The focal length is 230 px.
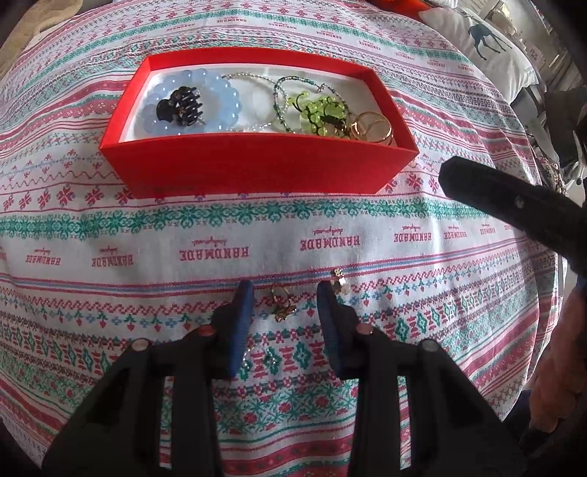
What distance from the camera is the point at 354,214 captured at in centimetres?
14.5

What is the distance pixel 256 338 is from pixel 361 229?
0.310 ft

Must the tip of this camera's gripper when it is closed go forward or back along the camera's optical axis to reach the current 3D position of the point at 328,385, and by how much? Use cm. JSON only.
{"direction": "back", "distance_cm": 2.5}

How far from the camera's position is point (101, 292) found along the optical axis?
101mm

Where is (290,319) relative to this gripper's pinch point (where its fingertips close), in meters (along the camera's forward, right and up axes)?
(-0.007, 0.004, -0.016)

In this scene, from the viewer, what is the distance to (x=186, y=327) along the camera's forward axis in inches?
4.30

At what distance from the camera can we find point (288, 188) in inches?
5.52

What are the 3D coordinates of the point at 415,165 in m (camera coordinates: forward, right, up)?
(0.174, 0.119, 0.059)

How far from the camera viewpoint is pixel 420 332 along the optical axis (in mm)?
125

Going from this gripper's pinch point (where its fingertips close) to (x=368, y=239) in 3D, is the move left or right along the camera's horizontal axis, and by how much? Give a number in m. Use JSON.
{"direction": "right", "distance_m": 0.057}

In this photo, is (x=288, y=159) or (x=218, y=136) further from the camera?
(x=288, y=159)

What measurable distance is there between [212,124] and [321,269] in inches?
4.13

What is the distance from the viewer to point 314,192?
14.7 cm

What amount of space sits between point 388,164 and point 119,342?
0.193m

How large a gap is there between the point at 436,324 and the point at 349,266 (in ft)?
0.284

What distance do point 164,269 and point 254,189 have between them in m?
0.072

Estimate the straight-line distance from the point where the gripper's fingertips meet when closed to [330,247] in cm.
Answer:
3.8

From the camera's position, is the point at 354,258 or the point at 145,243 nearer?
the point at 145,243

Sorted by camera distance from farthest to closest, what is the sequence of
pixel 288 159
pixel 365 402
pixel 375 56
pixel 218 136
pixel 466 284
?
pixel 375 56, pixel 466 284, pixel 288 159, pixel 218 136, pixel 365 402

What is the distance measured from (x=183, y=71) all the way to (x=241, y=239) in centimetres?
12.6

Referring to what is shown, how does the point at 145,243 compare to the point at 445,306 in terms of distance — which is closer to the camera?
the point at 145,243

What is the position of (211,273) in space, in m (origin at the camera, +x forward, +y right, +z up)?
(0.121, -0.041, -0.024)

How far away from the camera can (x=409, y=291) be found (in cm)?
14.1

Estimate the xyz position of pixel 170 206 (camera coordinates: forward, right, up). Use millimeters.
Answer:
(126, -69, 15)

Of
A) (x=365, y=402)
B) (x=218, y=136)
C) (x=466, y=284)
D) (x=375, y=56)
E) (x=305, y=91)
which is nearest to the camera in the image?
(x=365, y=402)

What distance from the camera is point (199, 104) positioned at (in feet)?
0.347

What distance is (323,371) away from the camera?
110 millimetres
